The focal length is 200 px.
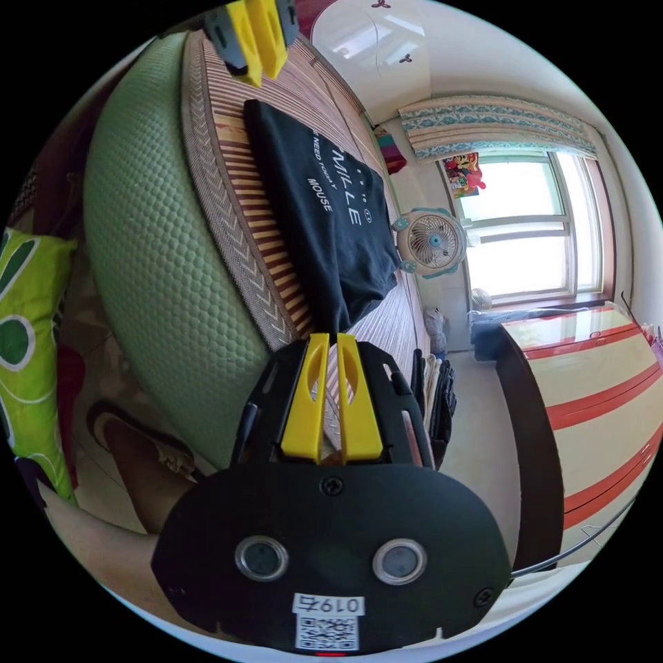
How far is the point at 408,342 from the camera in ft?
3.113

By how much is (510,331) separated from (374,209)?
2.282 m

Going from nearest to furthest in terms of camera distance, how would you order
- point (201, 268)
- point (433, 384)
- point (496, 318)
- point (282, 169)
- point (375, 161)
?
point (201, 268) < point (282, 169) < point (433, 384) < point (375, 161) < point (496, 318)

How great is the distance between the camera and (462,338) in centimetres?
263.3

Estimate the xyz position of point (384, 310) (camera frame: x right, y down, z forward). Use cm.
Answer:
(17.2, -8.5, 64.9)

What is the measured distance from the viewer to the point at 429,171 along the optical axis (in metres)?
1.801

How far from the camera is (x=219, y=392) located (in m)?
0.187

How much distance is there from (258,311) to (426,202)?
9.268 feet

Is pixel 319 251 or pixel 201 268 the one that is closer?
pixel 201 268

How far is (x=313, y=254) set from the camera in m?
0.234

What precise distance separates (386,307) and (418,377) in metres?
0.468

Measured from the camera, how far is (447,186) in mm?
1827

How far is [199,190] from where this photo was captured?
14.7 centimetres

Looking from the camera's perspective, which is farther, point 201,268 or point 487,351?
point 487,351

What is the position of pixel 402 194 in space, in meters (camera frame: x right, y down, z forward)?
(0.898, -1.846, 2.082)

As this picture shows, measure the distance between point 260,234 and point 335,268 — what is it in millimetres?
114

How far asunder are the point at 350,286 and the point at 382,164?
2345 mm

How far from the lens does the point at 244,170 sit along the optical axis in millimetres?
187

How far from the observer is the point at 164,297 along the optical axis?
147mm

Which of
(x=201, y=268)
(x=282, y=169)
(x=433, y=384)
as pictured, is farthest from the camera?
(x=433, y=384)

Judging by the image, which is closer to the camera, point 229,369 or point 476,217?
point 229,369

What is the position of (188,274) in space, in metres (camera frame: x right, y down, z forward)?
(-0.142, -0.059, 0.154)

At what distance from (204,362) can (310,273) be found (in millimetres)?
165
